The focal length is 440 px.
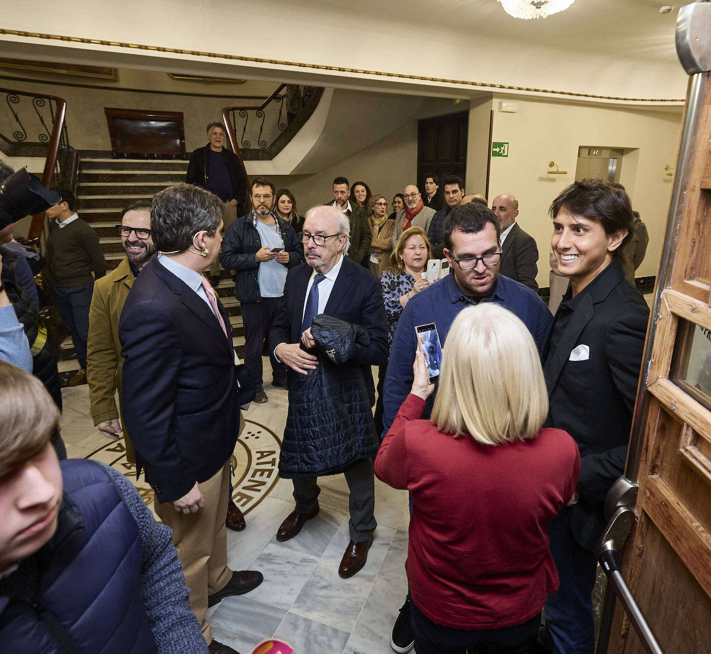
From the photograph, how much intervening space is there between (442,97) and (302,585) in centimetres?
641

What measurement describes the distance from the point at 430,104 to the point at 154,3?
5440 millimetres

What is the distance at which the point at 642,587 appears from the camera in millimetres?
1116

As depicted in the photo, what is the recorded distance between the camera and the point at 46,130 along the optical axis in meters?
8.23

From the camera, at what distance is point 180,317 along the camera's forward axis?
1.57 metres

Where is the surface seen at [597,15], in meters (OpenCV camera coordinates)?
(2.76, -3.54, 5.05)

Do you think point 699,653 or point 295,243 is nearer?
point 699,653

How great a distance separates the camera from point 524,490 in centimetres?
104

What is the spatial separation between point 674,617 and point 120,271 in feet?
8.00

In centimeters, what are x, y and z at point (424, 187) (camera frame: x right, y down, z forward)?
(137, -277, 880)

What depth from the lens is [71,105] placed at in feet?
27.9

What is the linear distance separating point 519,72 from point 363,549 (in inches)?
253

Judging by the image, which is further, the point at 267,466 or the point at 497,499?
the point at 267,466

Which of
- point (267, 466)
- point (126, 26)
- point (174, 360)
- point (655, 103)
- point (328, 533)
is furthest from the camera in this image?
point (655, 103)

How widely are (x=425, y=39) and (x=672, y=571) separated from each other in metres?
5.95

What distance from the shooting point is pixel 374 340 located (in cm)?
221

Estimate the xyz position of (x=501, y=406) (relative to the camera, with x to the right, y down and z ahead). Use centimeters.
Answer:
(34, 18, 102)

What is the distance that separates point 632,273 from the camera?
3697 mm

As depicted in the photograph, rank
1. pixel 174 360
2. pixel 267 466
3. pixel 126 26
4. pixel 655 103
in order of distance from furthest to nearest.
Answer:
pixel 655 103
pixel 126 26
pixel 267 466
pixel 174 360

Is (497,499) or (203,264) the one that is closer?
(497,499)

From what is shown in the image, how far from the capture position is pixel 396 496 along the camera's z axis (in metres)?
2.88

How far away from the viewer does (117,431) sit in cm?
219

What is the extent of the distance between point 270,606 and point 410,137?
28.6ft
